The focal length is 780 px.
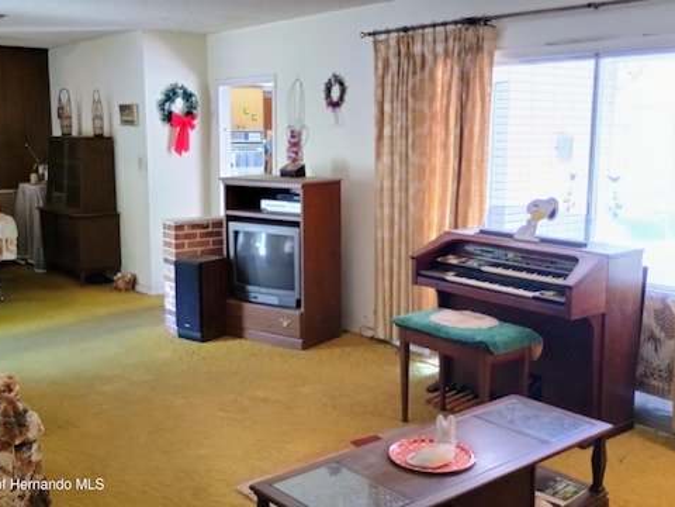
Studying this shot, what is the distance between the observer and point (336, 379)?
4523 mm

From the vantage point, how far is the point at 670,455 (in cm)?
350

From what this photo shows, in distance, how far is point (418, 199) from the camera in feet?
16.0

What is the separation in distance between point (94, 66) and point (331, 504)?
6061 mm

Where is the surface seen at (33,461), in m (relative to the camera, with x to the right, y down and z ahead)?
(-1.10, 0.75, 2.79)

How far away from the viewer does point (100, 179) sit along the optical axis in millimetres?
7027

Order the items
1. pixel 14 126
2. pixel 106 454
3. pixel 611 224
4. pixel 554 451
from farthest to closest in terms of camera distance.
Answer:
pixel 14 126, pixel 611 224, pixel 106 454, pixel 554 451

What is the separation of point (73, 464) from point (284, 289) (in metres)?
2.12

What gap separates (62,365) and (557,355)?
9.62ft

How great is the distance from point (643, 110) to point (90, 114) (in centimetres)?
523

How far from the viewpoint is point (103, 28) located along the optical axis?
646 centimetres

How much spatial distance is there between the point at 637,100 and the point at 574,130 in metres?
0.38

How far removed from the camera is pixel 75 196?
7.07 m

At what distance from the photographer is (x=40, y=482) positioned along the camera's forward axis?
2842 mm

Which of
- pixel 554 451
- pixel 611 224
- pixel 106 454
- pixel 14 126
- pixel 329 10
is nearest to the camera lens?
pixel 554 451

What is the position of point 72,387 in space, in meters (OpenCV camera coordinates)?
(-1.49, 0.75, 4.35)

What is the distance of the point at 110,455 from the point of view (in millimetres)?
3471

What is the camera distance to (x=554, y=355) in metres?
3.88

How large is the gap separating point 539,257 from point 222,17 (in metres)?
3.22

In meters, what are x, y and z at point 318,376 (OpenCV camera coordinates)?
(-0.11, 0.73, 4.58)

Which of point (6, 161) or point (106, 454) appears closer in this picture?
point (106, 454)

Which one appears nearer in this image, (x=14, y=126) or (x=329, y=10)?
(x=329, y=10)

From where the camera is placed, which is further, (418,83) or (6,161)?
(6,161)
